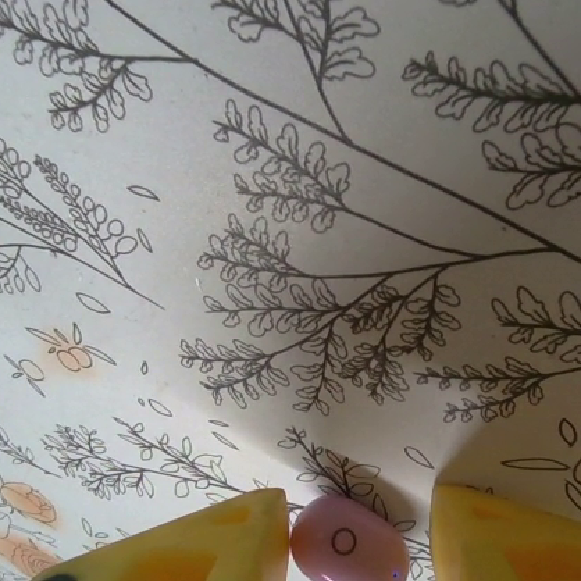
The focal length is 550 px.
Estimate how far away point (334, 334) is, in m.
0.080
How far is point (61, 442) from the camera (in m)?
0.123
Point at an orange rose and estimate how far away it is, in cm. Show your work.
Position in the image: (17, 494)
Edges: (4, 484), (53, 520)
Apparent size = √((53 − 4)² + (520 − 484)²) = 61 px
Real size ≈ 1.6 cm
Distance = focal length × real size ÷ apparent size = 550 × 1.6 ÷ 61 = 14.4 cm
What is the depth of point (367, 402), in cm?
8.5
